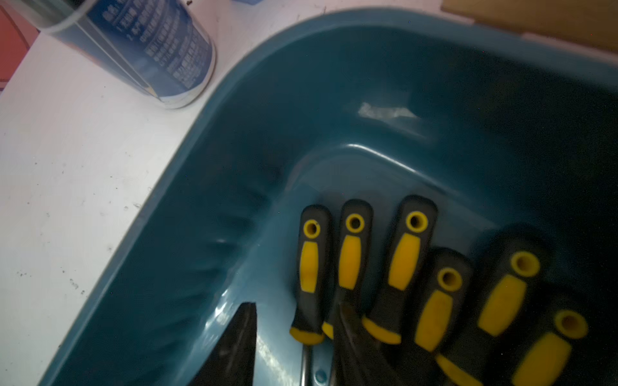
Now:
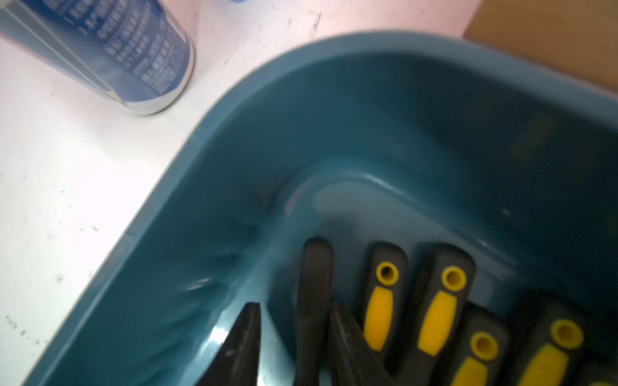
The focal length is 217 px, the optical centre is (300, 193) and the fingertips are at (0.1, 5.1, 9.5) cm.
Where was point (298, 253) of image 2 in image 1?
[301, 218]
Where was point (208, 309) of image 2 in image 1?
[225, 268]
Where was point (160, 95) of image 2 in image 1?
[187, 90]
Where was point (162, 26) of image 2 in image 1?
[189, 30]
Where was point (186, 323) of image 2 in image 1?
[207, 278]
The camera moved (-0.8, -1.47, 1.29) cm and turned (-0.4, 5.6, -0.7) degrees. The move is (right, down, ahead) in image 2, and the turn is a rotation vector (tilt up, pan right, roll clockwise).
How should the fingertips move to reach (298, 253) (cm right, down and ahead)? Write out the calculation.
In image 1: (301, 218)
Lens distortion: small, but non-square pixels can throw off triangulation
Depth by eye ~ 10.9 cm
Right of the camera ~ -0.1 cm
Down from the camera ~ 2.8 cm
Offset = (right, down, depth) - fingertips = (-0.1, 2.8, 10.9) - (0.1, 5.1, 9.5) = (-0.2, -2.3, 1.4) cm
Between the fingers? no
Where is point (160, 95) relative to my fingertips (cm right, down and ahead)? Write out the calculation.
In image 1: (187, 90)
Lens distortion: small, but non-square pixels can throw off triangulation
Depth by eye ~ 13.3 cm
Right of the camera ~ -8.6 cm
Down from the camera ~ -5.6 cm
Offset = (right, down, depth) - fingertips = (-8.6, -5.6, 13.3) - (0.1, 5.1, 9.5) = (-8.7, -10.7, 3.8) cm
Between the fingers? no
